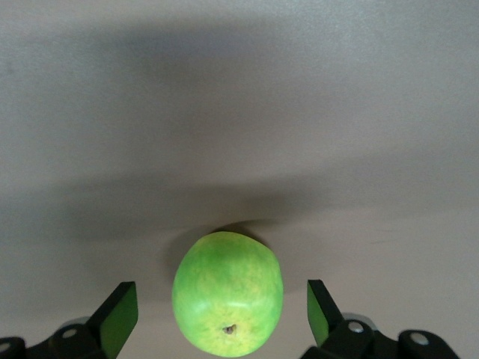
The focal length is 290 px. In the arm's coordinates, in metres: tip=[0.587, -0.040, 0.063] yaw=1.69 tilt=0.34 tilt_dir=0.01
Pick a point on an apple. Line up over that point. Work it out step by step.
Apple: pixel (228, 293)
Where the gripper would land: (225, 253)
Gap right in the image ≈ 0.004 m
Gap up in the image ≈ -0.013 m
Image right, in the arm's axes = (cos(yaw), sin(yaw)) = (cos(1.69), sin(1.69)) = (-0.119, 0.993)
Image up, in the arm's axes = (-sin(yaw), cos(yaw)) = (-0.993, -0.119)
Move = gap right * image right + gap up * image up = 0.004 * (-0.119, 0.993) + (-0.013) * (-0.993, -0.119) = (0.012, 0.006) m
Target = tip + move = (0.587, -0.040) + (0.012, 0.006) = (0.599, -0.034) m
Distance to move = sqrt(0.012^2 + 0.006^2) = 0.013 m
Already lined up (within 0.02 m)? 0.013 < 0.02, so yes
